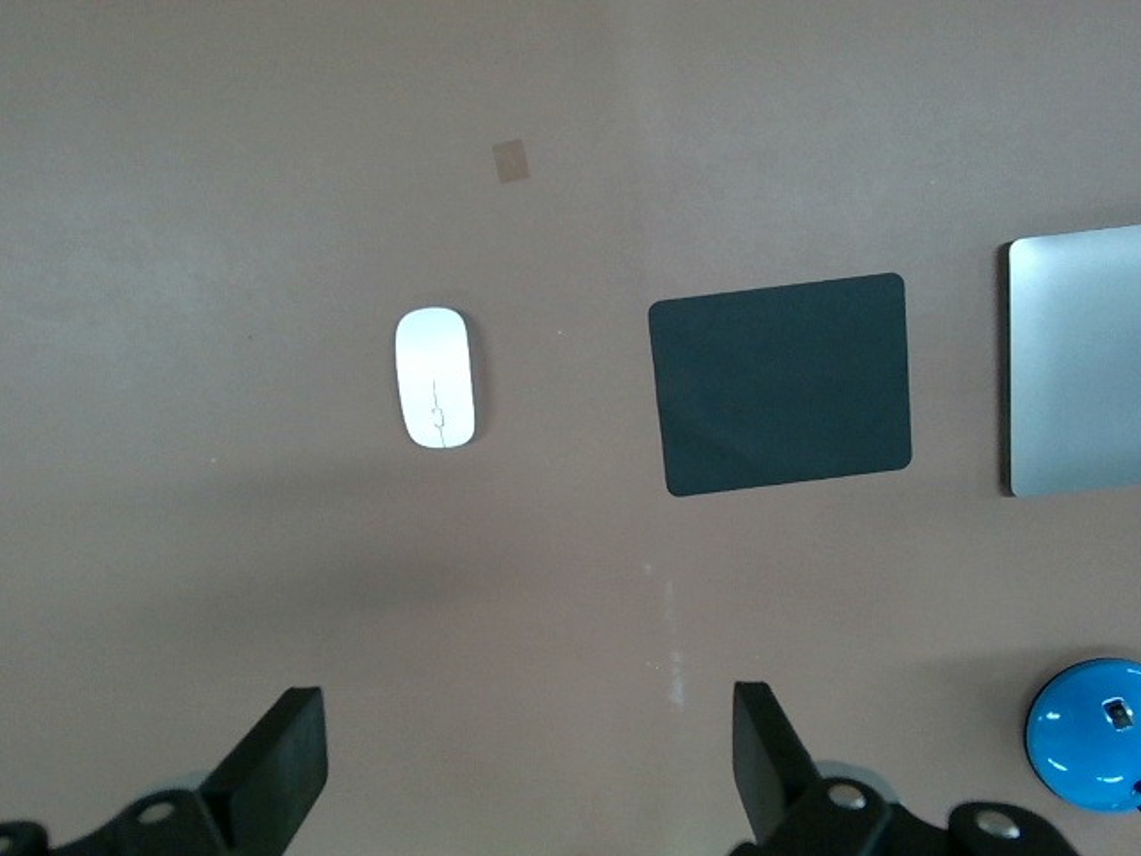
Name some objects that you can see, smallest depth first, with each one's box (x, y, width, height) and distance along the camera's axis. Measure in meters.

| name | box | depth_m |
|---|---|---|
| white computer mouse | [396, 307, 80, 141] | 0.548 |
| silver laptop | [1009, 226, 132, 270] | 0.553 |
| black mouse pad | [649, 273, 262, 223] | 0.566 |
| blue round object | [1025, 660, 116, 153] | 0.606 |

